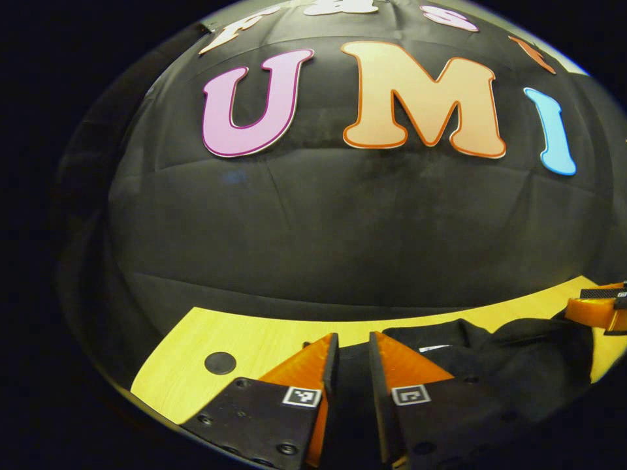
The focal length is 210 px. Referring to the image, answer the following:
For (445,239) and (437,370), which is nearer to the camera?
(437,370)

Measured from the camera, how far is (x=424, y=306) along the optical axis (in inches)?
15.53

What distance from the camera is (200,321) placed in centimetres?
29.6

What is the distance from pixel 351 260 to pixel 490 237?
0.299m

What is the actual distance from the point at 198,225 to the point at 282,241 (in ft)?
0.646

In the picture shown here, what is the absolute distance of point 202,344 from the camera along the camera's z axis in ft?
0.791

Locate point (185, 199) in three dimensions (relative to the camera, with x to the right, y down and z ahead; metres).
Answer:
(-0.289, -0.087, 0.391)

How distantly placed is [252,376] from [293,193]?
32.3 centimetres

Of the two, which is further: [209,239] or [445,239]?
[209,239]

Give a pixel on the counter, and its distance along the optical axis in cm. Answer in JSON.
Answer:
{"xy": [249, 339], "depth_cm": 26.2}

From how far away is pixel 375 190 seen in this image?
0.324 metres

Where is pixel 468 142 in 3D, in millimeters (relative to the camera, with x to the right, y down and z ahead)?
(267, -195, 258)

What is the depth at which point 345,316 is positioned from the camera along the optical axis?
42.4cm

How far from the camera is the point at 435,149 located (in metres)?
0.282

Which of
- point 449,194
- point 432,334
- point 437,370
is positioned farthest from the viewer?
point 449,194

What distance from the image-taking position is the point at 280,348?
0.245 m

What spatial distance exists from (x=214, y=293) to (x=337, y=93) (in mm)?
524

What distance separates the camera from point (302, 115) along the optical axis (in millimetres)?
316
